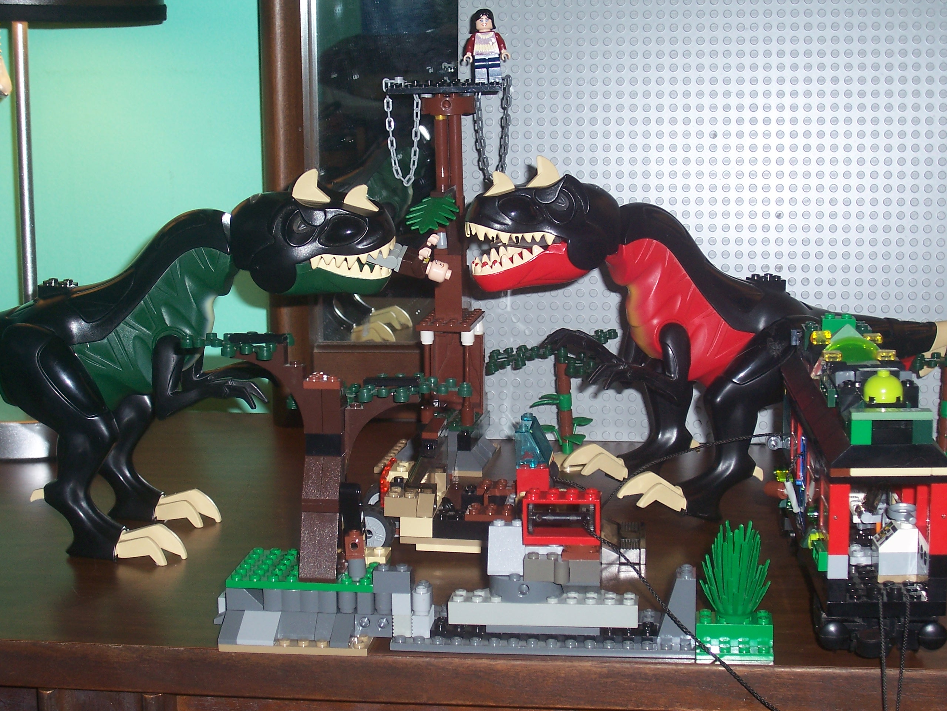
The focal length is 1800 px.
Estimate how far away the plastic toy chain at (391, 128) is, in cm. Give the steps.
Edges: (400, 76), (408, 186)
Actual size: about 6.4 cm
Apparent size = sqrt((408 - 400)^2 + (186 - 76)^2) = 110 px
Depth = focal length * actual size / apparent size = 1800 * 6.4 / 110 = 104.7 cm
